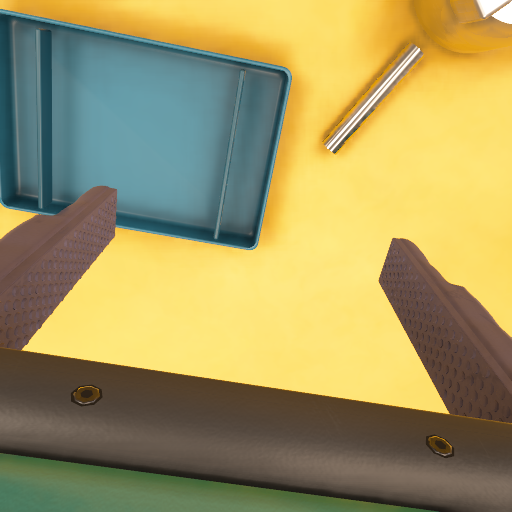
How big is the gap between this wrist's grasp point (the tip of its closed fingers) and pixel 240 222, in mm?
191

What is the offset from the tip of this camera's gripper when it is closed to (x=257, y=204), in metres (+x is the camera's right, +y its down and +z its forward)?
(0.003, -0.037, 0.182)

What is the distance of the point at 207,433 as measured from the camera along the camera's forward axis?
67 millimetres

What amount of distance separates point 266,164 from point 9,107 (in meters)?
0.212

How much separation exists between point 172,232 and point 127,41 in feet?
0.502

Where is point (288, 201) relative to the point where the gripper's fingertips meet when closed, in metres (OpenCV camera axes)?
(0.030, -0.040, 0.185)

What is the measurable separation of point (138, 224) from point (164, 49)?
143mm

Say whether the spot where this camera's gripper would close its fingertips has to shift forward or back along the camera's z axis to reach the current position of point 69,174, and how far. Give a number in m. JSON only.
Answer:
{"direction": "forward", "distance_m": 0.172}

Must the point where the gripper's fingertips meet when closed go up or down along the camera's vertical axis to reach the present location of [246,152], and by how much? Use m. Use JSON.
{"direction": "up", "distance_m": 0.079}

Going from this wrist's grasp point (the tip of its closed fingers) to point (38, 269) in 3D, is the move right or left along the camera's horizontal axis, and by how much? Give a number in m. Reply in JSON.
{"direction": "left", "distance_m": 0.063}

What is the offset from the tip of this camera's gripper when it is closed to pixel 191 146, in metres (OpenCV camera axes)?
(-0.053, -0.083, 0.162)

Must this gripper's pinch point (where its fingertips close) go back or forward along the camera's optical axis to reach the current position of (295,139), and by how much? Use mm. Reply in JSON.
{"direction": "forward", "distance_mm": 163}

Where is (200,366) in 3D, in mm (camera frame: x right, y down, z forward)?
(-59, 118, 469)

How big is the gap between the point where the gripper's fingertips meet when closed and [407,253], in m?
0.070

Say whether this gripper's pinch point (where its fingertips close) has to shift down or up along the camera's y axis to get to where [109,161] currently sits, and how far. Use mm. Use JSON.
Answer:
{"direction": "up", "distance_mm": 72}

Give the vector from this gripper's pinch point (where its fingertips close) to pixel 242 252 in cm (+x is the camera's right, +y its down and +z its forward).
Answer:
(-1.2, 0.6, 20.6)

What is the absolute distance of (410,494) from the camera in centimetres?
6.4

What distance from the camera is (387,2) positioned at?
32.9 cm

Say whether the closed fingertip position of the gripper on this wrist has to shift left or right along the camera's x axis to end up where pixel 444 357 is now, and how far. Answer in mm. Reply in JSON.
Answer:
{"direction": "right", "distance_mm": 63}

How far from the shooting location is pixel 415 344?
164 millimetres
